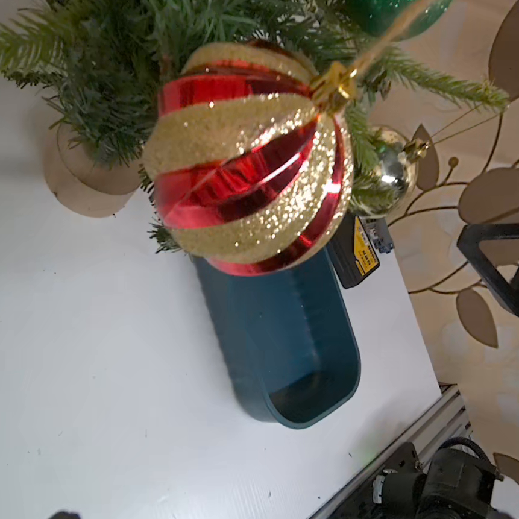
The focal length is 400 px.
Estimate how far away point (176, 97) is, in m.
0.124
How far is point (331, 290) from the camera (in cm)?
50.9
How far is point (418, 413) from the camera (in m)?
0.673
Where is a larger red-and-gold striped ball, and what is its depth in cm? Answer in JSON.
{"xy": [246, 154], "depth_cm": 11.7}
